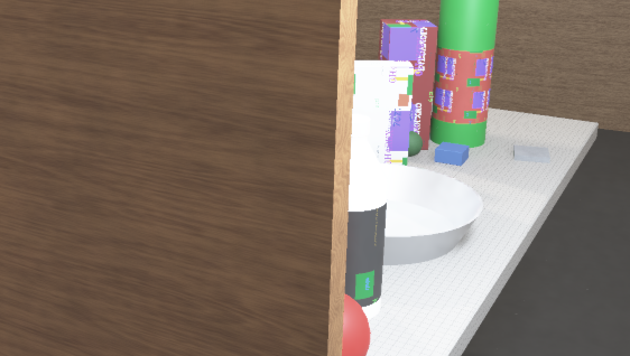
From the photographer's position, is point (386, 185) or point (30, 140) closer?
point (30, 140)

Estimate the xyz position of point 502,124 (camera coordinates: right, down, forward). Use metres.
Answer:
(0.325, -0.092, 1.459)

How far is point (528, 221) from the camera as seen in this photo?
41.51 inches

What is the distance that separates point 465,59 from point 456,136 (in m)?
0.12

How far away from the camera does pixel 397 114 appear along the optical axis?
1117mm

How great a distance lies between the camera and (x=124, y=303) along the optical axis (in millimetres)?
514

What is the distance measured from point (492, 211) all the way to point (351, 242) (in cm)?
36.5

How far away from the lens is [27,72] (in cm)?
49.3

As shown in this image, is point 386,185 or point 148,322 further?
point 386,185

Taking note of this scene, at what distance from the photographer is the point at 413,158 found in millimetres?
1274

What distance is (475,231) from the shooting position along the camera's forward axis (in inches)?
40.14

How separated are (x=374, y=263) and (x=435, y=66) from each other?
61.1 centimetres

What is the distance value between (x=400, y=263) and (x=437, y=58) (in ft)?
1.61

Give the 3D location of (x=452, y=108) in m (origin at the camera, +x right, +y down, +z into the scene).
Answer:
(0.214, -0.110, 1.310)

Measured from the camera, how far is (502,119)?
149.2 cm

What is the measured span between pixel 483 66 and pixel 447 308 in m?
0.56

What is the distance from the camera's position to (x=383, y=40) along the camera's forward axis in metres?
1.28

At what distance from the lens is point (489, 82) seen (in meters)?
1.31

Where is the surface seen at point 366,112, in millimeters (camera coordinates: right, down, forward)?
(68, -88, 1114)

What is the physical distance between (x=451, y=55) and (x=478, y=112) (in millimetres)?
101
